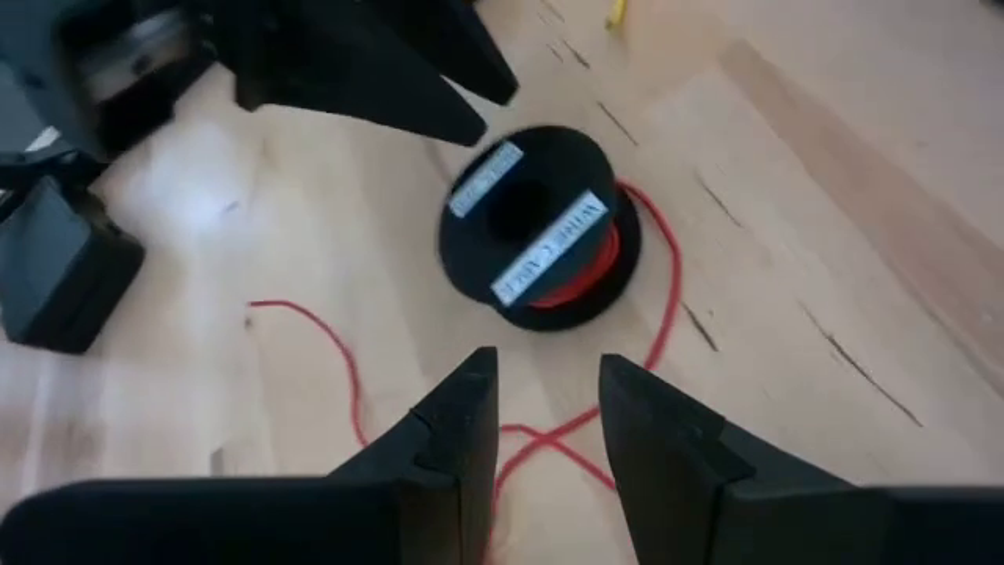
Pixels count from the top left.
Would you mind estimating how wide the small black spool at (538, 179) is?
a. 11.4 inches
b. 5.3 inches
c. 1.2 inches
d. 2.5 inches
d.
